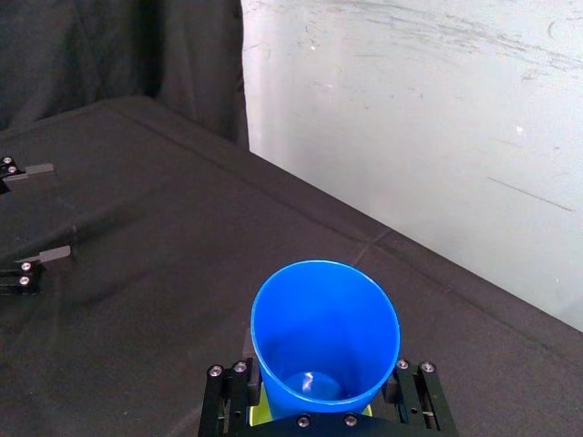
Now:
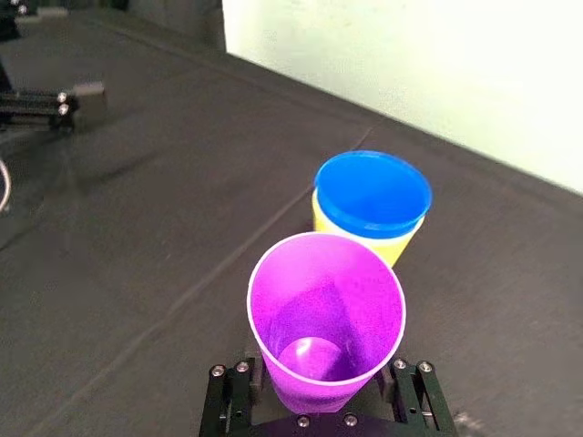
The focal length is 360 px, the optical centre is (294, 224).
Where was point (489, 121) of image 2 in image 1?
[516, 216]
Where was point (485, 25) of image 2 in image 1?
[508, 123]
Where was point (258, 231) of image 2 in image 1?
hidden
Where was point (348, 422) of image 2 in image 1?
on the gripper
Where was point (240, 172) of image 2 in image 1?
[225, 301]
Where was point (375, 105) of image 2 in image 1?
[396, 187]
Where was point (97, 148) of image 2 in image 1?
[91, 264]
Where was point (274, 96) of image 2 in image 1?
[277, 202]
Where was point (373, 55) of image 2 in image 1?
[393, 140]
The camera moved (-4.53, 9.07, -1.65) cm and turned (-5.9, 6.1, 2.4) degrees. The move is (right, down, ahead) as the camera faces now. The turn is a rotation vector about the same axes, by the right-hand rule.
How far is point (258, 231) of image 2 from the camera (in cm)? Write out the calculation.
In image 1: hidden, so can't triangulate
Depth by eye ≈ 29.8 cm
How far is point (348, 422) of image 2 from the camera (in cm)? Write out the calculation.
In image 1: it moves with the camera, so can't triangulate
Depth by eye ≈ 12.0 cm
